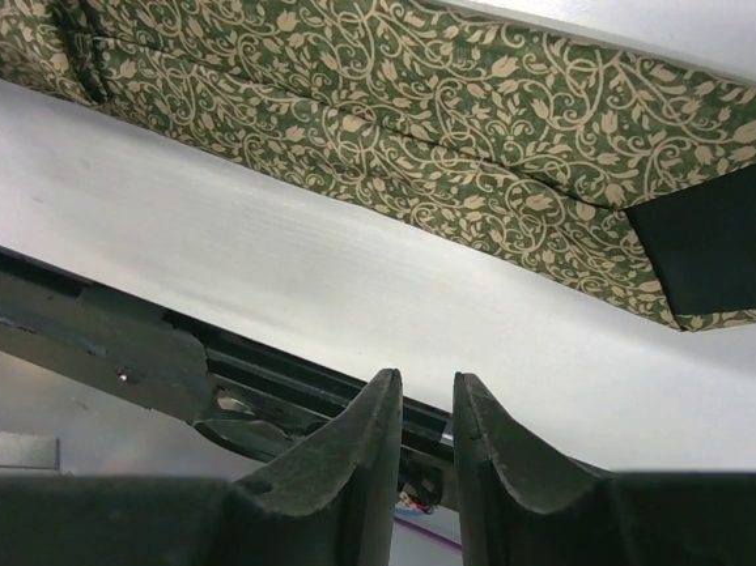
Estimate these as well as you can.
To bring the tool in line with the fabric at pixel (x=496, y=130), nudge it right.
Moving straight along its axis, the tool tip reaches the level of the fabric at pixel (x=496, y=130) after 55 millimeters.
